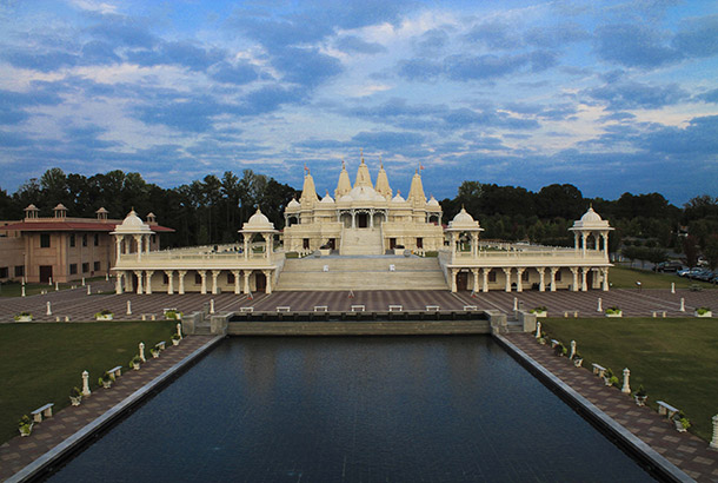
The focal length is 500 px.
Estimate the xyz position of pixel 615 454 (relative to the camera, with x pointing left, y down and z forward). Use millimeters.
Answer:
(-8048, 6679, 15703)

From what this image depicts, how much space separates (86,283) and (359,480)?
165 feet

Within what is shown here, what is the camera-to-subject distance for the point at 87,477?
14594mm

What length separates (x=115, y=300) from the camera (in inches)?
1641

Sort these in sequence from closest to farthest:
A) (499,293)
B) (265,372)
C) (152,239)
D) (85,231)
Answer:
(265,372) → (499,293) → (85,231) → (152,239)

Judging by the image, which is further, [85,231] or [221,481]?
[85,231]

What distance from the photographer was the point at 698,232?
72.0 metres

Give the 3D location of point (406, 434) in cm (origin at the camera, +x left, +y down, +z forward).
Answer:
(-166, 668, 1734)

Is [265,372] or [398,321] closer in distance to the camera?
[265,372]

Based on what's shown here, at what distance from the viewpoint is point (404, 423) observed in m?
18.2

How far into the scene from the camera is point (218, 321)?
3112cm

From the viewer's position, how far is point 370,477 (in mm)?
14531

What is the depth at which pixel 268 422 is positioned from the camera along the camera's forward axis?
18.5 metres

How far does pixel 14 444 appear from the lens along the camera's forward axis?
613 inches

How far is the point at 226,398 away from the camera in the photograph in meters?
20.9

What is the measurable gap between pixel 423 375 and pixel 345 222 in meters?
51.7

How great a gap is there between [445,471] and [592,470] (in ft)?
14.3

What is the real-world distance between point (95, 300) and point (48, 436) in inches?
1108

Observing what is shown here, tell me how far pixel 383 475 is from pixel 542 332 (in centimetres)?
1789

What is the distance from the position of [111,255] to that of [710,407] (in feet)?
212

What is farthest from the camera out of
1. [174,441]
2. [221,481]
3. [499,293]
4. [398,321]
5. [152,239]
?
[152,239]

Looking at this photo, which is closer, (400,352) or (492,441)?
(492,441)

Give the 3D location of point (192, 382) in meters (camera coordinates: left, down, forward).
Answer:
(7.66, 6.47, 22.97)
